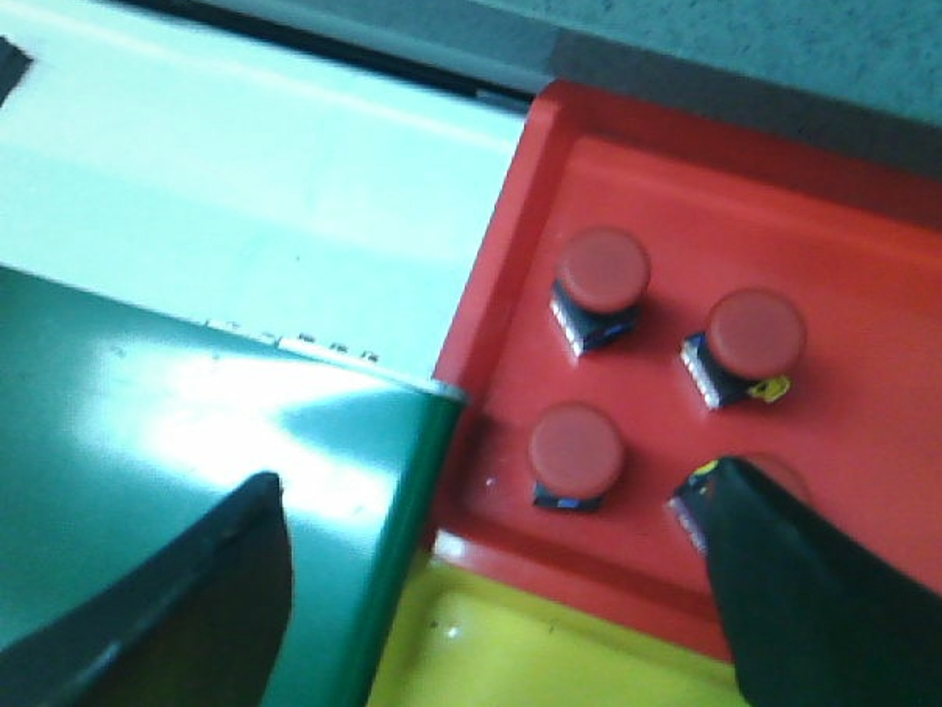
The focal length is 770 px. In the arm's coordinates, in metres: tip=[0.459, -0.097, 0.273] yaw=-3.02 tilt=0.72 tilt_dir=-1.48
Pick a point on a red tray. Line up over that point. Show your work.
Red tray: at (872, 270)
Spot straight below the gripper: (502, 574)
Gap right in the picture ≈ 0.188 m
Gap up in the picture ≈ 0.141 m
Picture right, in the arm's axes = (cos(yaw), sin(yaw)) = (cos(-3.02), sin(-3.02)) = (-0.993, -0.121)
Picture up, in the arm's axes = (-sin(yaw), cos(yaw)) = (0.121, -0.993)
Move = gap right * picture right + gap up * picture up = 0.188 * (-0.993, -0.121) + 0.141 * (0.121, -0.993) = (-0.170, -0.163) m
Goal = tip + move = (0.459, -0.097) + (-0.170, -0.163) = (0.289, -0.260) m
Length of the move = sqrt((-0.170)^2 + (-0.163)^2) = 0.236 m
Already lined up (within 0.02 m)? 0.236 >= 0.02, so no
